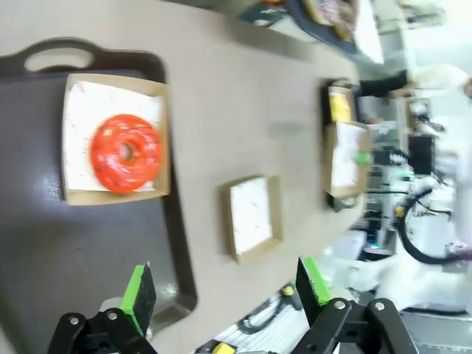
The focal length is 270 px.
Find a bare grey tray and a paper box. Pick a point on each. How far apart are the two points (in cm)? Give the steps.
Bare grey tray: pixel (69, 258), depth ≈ 27.8 cm
Paper box: pixel (251, 198), depth ≈ 50.6 cm
Difference in the image plane ≈ 24.5 cm
Depth difference = 50.6 - 27.8 = 22.8 cm
Straight-line distance = sqrt(difference in the image plane^2 + depth difference^2) = sqrt(24.5^2 + 22.8^2) = 33.5 cm
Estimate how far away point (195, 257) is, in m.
0.422
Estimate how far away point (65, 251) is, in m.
0.274
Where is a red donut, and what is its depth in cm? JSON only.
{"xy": [125, 147], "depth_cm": 30.0}
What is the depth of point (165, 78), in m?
0.335
